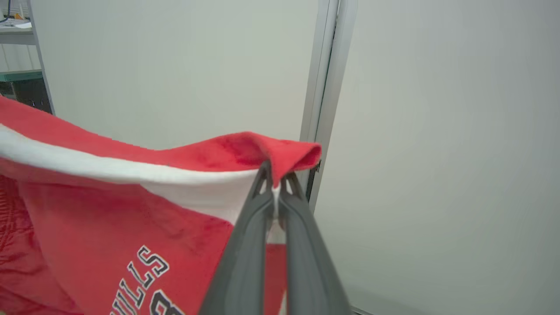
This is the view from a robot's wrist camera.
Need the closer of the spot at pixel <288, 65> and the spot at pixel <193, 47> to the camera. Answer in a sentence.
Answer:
Of the spot at pixel <288, 65> and the spot at pixel <193, 47>, the one in front from the camera's view is the spot at pixel <288, 65>.
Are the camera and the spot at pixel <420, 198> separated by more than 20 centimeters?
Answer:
yes
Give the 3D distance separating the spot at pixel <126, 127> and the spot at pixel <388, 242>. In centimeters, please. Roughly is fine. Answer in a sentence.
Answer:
Measured point to point, the spot at pixel <126, 127> and the spot at pixel <388, 242> are 84 centimeters apart.
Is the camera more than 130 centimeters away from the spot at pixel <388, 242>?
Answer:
no
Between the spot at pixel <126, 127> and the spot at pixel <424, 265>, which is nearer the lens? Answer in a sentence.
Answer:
Measured from the camera, the closer of the spot at pixel <424, 265> and the spot at pixel <126, 127> is the spot at pixel <424, 265>.
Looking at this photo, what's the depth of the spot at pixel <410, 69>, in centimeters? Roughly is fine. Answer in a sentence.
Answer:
Seen from the camera, the spot at pixel <410, 69> lies at a depth of 36 centimeters.
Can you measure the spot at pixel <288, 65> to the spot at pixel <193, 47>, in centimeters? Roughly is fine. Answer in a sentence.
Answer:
Taking depth into account, the spot at pixel <288, 65> and the spot at pixel <193, 47> are 25 centimeters apart.
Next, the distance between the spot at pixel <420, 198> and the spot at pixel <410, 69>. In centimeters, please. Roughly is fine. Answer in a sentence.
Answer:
The spot at pixel <420, 198> and the spot at pixel <410, 69> sit about 28 centimeters from each other.
